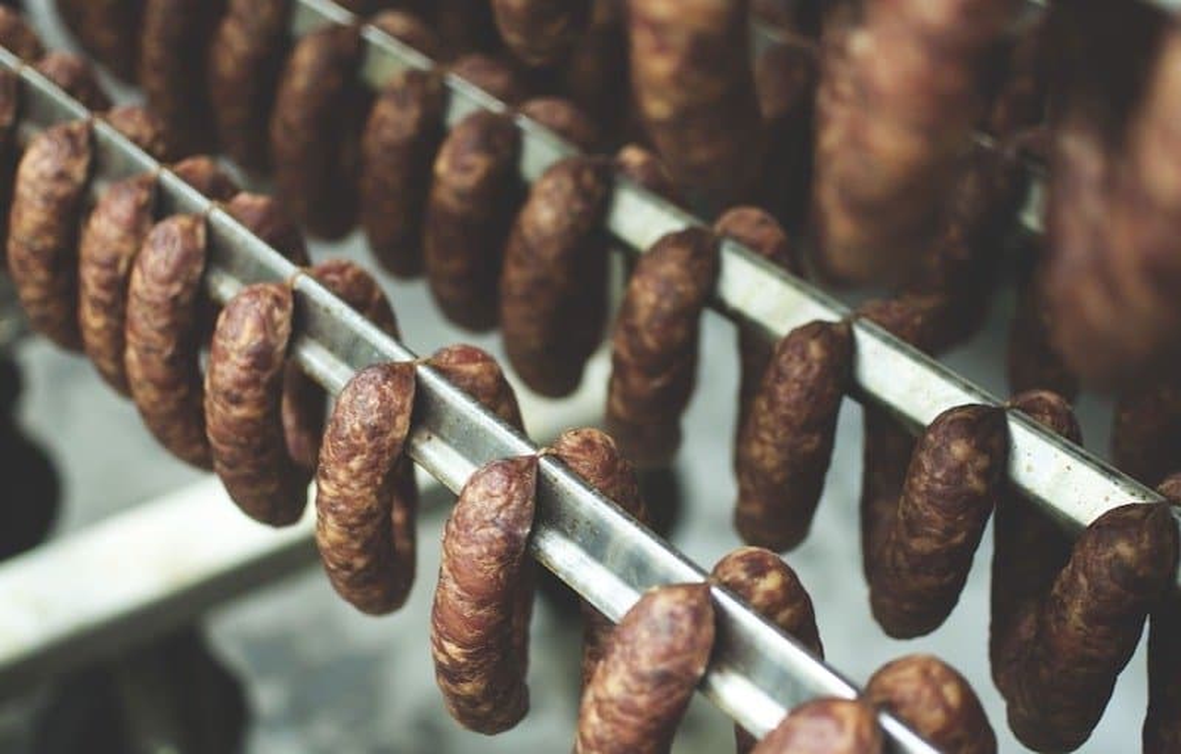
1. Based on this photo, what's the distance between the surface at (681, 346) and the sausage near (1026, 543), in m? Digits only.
0.171
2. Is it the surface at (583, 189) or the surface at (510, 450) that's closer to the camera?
surface at (510, 450)
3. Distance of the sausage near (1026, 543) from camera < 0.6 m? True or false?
False
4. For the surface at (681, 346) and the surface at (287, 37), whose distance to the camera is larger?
surface at (287, 37)
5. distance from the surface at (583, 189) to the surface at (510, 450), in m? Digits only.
0.193
